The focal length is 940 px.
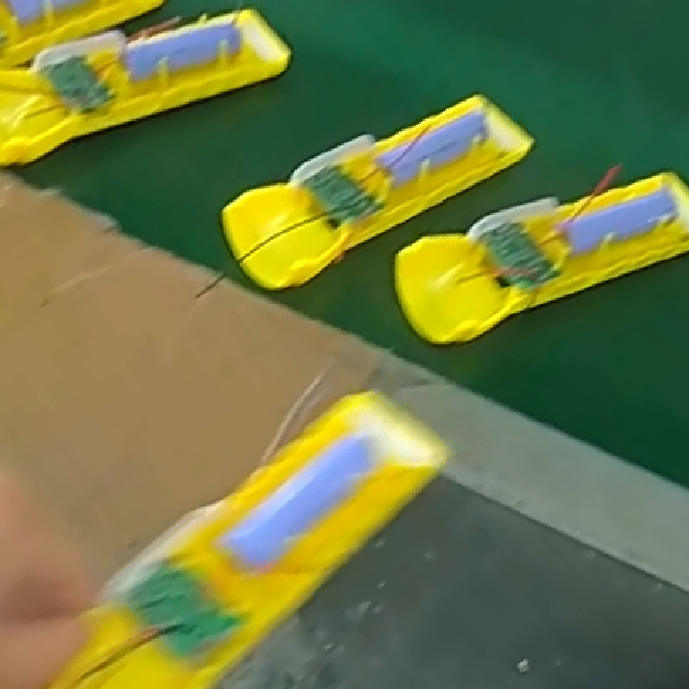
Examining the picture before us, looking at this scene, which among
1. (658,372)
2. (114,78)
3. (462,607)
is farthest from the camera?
(658,372)

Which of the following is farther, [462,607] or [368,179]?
[368,179]

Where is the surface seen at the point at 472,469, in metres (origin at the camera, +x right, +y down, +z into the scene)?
(0.052, 0.051, 0.387)

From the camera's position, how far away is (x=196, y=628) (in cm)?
28.9

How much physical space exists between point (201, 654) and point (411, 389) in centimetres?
15.5

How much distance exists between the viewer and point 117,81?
45.1 cm

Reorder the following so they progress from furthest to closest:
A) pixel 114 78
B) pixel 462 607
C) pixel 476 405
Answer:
pixel 114 78 → pixel 476 405 → pixel 462 607

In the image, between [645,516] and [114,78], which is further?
[114,78]

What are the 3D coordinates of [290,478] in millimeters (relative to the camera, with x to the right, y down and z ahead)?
(-19, 46, 325)

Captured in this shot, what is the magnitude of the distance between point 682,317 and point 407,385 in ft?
0.57

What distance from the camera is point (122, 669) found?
282 millimetres

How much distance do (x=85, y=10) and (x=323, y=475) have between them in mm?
295

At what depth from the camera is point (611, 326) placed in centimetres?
50.5

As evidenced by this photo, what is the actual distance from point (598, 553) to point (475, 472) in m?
0.06

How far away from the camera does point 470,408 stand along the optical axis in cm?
40.1

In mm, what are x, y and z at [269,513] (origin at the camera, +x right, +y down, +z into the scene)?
(-25, 57, 313)

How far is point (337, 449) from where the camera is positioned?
1.084 feet

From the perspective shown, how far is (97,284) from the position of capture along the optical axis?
406 millimetres

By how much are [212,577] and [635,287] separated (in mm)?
299

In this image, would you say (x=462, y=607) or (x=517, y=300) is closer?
(x=462, y=607)

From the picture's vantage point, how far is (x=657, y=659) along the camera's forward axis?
0.35 metres

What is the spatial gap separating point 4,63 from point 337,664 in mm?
322

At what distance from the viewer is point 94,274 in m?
0.41
